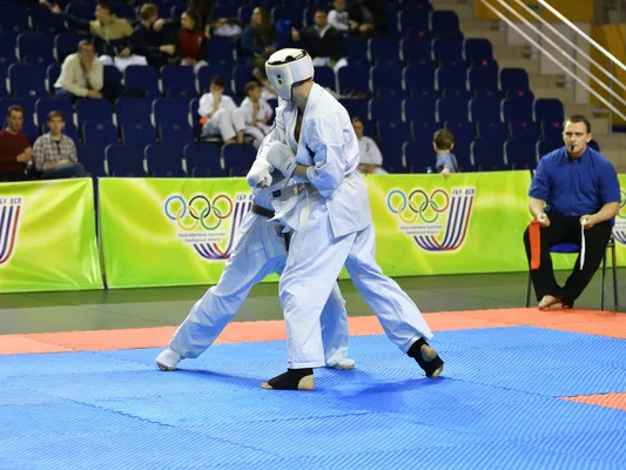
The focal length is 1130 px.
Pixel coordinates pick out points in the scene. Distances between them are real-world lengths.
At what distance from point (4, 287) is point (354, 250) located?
5207 millimetres

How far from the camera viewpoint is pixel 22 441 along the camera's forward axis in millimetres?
4735

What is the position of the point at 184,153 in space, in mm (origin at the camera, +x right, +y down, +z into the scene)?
(-1519, -968, 13427)

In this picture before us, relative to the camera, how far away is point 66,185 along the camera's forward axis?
10752mm

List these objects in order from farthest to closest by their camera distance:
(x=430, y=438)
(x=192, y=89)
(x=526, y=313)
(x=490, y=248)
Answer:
(x=192, y=89) > (x=490, y=248) > (x=526, y=313) > (x=430, y=438)

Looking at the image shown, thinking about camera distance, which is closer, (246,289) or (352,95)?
(246,289)

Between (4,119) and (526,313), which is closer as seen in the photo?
(526,313)

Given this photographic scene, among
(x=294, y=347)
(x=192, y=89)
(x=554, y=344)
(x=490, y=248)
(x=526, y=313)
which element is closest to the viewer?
(x=294, y=347)

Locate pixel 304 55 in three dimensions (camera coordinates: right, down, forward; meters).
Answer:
(-0.04, -0.93, 5.91)

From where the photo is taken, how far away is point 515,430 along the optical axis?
16.4ft

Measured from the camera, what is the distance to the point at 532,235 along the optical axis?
30.9 feet

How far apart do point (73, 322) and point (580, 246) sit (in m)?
4.21

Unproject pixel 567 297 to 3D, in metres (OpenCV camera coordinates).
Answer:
(2.14, 0.53, 9.56)

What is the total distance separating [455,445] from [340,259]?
5.21 feet

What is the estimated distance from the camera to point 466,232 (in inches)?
486

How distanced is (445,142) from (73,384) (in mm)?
7139

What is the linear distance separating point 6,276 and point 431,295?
3.92 metres

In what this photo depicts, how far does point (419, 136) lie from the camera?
15.3 meters

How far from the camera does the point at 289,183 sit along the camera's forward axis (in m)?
6.10

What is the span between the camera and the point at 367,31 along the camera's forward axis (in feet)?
55.0

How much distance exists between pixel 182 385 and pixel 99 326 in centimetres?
259

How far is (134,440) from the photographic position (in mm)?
4768
